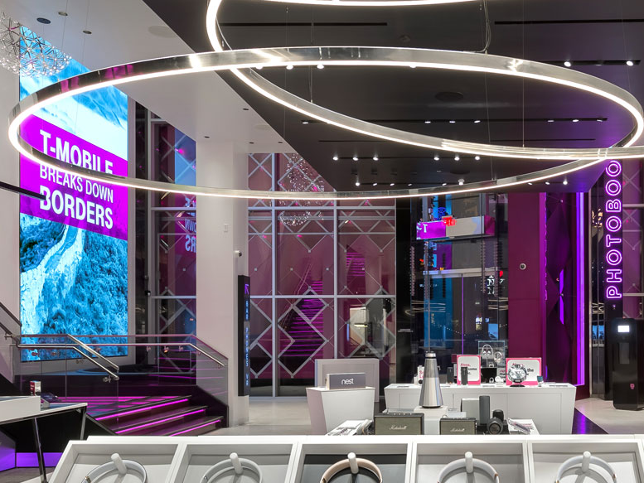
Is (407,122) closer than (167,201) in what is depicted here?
Yes

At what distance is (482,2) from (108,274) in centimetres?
1135

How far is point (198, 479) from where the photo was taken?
2.07 meters

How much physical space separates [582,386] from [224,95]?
10522 millimetres

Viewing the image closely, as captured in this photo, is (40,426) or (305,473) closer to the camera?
(305,473)

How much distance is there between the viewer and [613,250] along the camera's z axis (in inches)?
559

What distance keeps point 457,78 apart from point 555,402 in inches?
142

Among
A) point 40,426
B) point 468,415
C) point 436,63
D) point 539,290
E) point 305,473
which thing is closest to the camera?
point 305,473

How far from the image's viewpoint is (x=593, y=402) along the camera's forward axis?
14.4 metres

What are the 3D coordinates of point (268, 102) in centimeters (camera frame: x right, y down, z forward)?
(-53, -162, 886)

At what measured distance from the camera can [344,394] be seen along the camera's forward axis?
770 cm

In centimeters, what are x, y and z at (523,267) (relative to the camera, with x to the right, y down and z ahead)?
(445, 56, 1455)

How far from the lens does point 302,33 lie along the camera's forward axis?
22.5ft

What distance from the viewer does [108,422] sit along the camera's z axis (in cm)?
910

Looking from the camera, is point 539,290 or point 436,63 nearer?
point 436,63

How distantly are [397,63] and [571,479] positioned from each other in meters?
2.68

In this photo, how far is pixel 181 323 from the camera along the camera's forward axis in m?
17.9

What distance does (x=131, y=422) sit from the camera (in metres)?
9.60

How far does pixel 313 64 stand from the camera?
3.79 m

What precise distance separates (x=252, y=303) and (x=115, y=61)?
1041 cm

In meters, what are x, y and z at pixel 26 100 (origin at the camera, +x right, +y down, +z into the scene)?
(-1.72, -0.81, 4.80)

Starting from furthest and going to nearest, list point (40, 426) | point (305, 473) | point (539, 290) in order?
point (539, 290), point (40, 426), point (305, 473)

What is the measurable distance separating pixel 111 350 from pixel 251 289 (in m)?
7.28
